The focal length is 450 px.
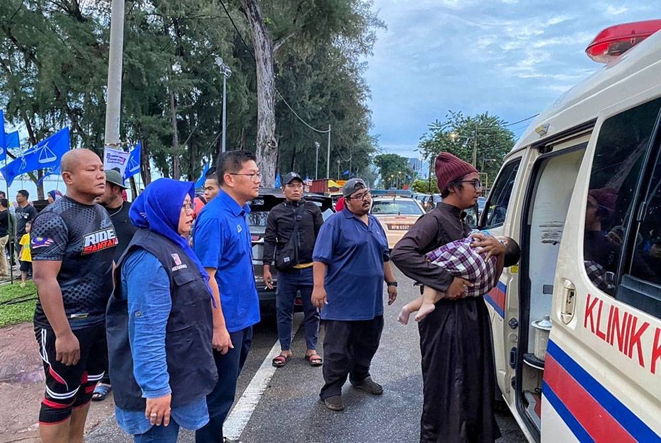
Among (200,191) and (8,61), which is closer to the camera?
(200,191)

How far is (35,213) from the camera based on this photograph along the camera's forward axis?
9641 mm

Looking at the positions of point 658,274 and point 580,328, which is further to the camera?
point 580,328

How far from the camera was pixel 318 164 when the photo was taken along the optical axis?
142 ft

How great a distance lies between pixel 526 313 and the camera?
2699 millimetres

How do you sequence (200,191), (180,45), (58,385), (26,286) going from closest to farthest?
(58,385) < (200,191) < (26,286) < (180,45)

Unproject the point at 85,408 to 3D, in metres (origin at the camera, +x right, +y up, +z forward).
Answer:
(-1.44, -1.10, 2.67)

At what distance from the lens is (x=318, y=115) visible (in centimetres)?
2916

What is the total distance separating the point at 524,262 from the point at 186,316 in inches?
75.7

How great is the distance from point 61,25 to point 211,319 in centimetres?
1848

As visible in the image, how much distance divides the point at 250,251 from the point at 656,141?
7.21ft

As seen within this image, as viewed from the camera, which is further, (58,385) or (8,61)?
(8,61)

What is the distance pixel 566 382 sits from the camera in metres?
1.73

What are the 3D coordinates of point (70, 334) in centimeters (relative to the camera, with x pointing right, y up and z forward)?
(-137, -60, 238)

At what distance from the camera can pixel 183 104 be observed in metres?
23.0

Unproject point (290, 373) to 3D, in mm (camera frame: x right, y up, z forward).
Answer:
(-372, -1411, 4207)

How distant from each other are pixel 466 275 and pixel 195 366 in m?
1.34

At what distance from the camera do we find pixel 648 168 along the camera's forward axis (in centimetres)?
146

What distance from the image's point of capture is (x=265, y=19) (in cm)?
1583

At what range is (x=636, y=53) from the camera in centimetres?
167

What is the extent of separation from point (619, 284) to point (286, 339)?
135 inches

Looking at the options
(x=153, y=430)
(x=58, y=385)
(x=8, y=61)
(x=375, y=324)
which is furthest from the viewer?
(x=8, y=61)

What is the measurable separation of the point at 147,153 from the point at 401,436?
2106 centimetres
